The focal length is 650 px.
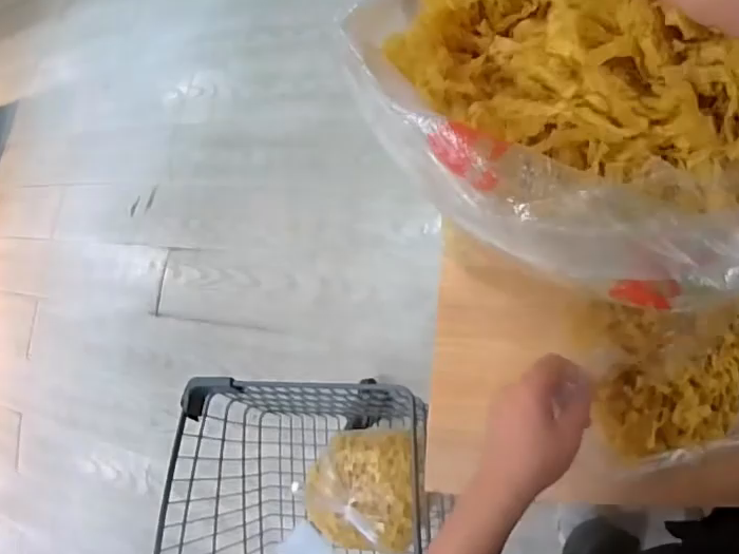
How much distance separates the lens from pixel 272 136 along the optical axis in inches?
72.71

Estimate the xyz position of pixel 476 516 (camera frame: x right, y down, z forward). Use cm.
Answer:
(6.8, 16.2, 41.7)

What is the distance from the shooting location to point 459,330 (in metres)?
0.729

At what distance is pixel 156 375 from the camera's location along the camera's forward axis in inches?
71.54

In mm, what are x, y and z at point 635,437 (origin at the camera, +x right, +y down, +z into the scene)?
(257, 159, 585)

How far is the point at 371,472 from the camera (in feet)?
2.988

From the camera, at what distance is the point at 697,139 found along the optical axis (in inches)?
14.03

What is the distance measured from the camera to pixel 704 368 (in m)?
0.582

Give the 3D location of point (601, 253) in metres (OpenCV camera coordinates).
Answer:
(0.123, -0.013, 0.330)

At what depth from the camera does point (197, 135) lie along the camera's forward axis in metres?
2.020

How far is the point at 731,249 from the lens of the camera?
0.326m

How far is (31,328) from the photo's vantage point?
85.89 inches
